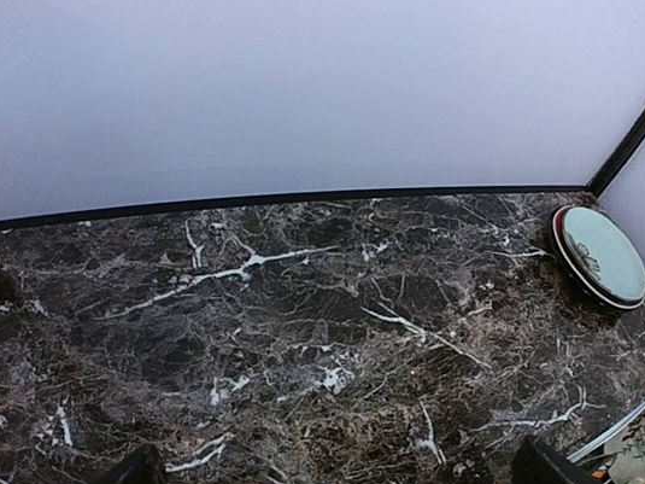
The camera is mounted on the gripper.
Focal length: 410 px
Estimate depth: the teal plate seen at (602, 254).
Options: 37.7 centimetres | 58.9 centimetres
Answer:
58.9 centimetres
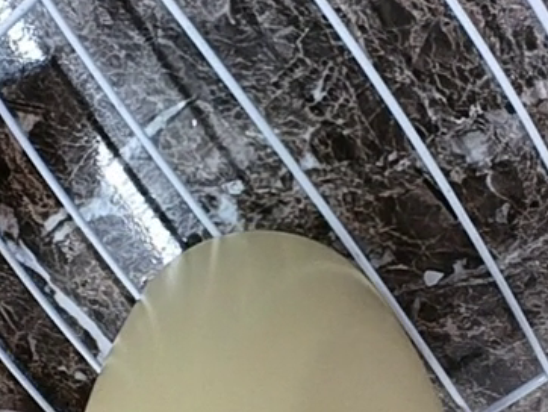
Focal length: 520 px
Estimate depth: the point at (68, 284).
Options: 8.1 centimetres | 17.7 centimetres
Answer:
17.7 centimetres
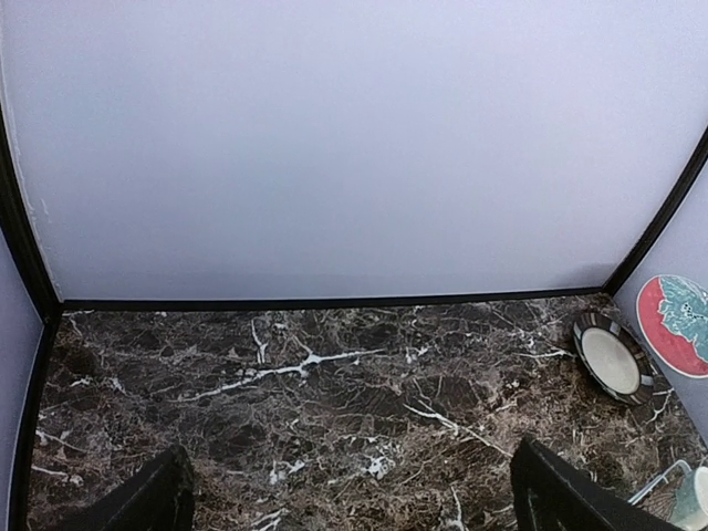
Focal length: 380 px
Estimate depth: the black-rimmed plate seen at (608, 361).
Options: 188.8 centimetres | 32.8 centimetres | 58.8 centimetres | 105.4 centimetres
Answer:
58.8 centimetres
